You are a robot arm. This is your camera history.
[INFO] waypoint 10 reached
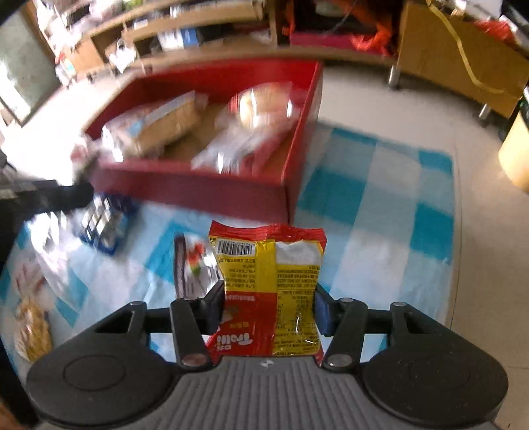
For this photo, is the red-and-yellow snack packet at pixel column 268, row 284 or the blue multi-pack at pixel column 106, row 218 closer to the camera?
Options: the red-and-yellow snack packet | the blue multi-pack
the red-and-yellow snack packet

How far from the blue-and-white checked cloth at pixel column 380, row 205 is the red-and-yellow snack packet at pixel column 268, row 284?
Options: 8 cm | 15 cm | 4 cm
15 cm

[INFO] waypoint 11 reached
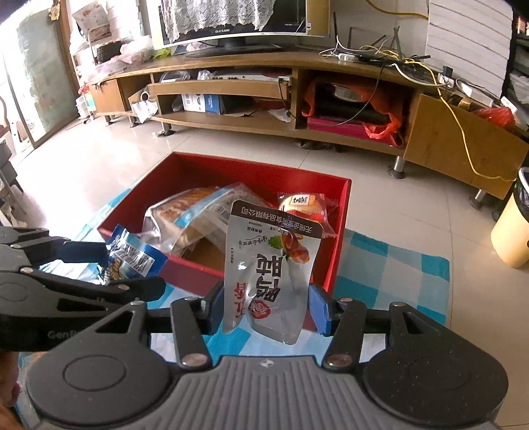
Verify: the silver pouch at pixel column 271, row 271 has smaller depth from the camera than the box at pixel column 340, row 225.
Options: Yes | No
Yes

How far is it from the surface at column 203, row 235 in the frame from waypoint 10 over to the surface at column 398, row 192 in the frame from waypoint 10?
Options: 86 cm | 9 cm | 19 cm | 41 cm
19 cm

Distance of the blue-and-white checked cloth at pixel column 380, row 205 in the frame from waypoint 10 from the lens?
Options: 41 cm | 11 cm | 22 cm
22 cm

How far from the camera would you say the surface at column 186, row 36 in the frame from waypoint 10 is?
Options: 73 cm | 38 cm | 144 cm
73 cm

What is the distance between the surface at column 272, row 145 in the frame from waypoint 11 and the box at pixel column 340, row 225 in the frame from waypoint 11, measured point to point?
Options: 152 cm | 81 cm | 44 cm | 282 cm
81 cm

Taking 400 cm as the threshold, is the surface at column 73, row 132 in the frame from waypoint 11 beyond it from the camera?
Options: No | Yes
No

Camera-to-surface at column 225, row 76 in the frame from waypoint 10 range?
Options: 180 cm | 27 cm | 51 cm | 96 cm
27 cm

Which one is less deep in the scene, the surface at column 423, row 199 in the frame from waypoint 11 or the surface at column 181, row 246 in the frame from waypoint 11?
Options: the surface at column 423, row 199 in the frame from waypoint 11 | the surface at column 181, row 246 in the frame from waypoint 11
the surface at column 181, row 246 in the frame from waypoint 11

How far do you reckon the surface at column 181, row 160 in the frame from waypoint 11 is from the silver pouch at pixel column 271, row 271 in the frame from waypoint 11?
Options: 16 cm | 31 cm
31 cm

